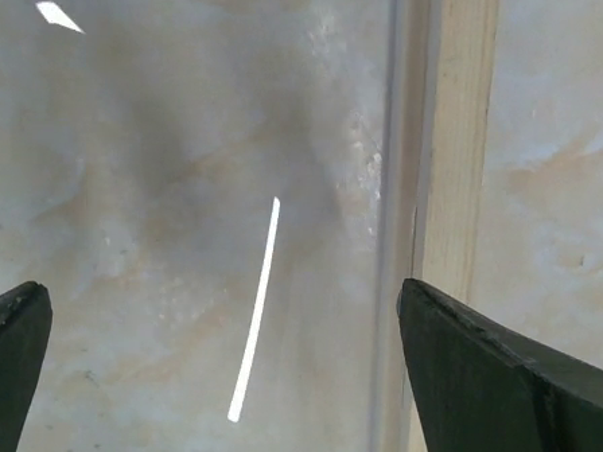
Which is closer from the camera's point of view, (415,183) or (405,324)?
(405,324)

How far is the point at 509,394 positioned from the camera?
0.095m

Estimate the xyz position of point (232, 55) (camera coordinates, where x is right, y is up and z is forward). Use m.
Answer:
(-0.020, 0.048, 0.163)

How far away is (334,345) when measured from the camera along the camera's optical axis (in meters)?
0.198

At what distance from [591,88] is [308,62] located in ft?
0.283

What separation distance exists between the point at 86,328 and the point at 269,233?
0.067 metres

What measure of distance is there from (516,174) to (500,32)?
0.142ft

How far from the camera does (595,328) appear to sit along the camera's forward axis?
21.1 centimetres

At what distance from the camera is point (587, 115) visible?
18.6 centimetres

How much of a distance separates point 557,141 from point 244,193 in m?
0.098

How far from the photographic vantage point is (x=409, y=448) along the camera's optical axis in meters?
0.215

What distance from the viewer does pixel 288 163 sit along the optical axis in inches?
6.91

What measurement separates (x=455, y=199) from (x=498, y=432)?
0.328 ft

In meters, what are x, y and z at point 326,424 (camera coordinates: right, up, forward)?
(0.008, -0.069, 0.208)

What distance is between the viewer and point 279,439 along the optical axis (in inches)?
8.13

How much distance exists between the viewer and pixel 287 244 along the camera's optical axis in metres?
0.184

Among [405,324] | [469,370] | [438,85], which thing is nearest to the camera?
[469,370]

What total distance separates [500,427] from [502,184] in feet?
0.348

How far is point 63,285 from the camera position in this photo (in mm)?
177

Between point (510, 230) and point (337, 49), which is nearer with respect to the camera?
point (337, 49)

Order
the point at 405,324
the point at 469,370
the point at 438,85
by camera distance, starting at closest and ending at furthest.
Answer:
the point at 469,370
the point at 405,324
the point at 438,85

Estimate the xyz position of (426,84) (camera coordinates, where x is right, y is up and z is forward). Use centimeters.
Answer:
(3.6, 4.2, 17.5)
